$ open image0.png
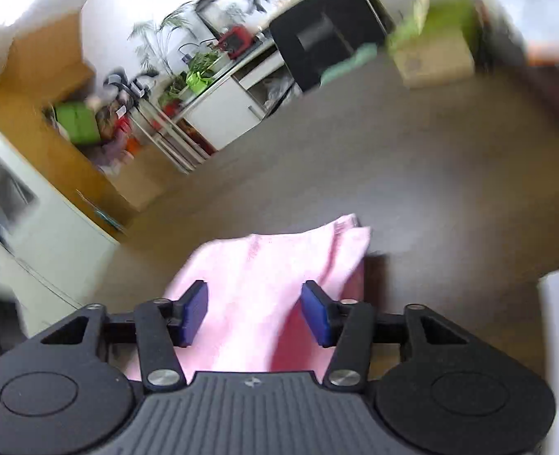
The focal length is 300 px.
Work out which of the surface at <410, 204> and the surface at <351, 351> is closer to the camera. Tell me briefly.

Going with the surface at <351, 351>.

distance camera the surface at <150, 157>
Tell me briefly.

Approximately 178.7 centimetres.

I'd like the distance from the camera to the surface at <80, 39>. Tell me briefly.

Looks like 175.1 centimetres.

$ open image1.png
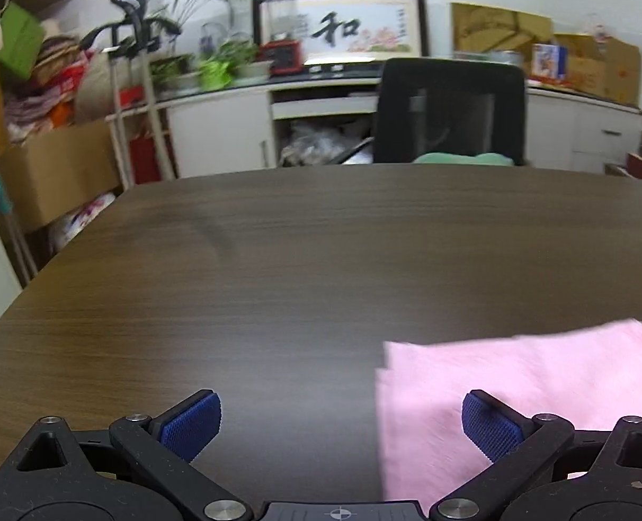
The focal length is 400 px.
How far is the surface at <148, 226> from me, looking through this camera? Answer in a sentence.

The depth is 41.9 centimetres.

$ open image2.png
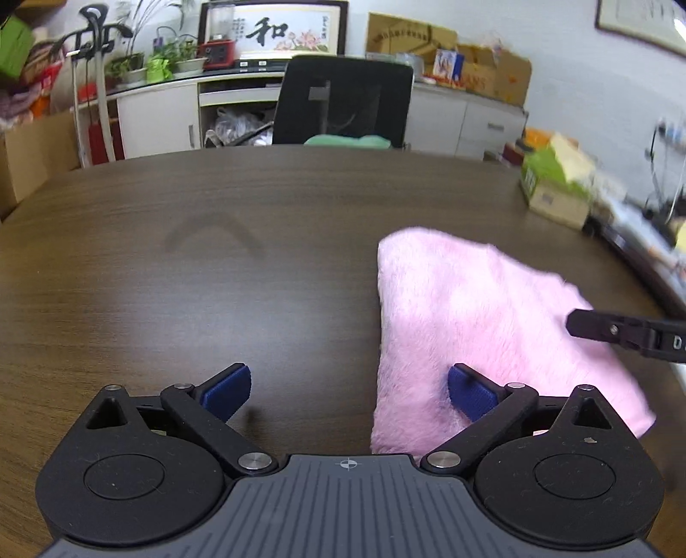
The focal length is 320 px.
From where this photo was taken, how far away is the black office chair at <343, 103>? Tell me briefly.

Close to 89.3 centimetres.

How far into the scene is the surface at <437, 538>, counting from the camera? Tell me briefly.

Looks like 3.9 centimetres.

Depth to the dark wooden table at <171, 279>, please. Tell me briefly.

21.0 centimetres from the camera.

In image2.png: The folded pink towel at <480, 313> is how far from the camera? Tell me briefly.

18.4 centimetres from the camera.

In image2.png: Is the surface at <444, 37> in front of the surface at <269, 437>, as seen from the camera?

no

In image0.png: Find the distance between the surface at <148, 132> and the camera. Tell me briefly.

Looks like 147.0 centimetres.

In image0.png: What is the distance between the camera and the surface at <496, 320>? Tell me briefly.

Looks like 11.8 centimetres.

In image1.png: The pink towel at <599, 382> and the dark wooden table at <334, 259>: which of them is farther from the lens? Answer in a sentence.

The dark wooden table is the farther one.

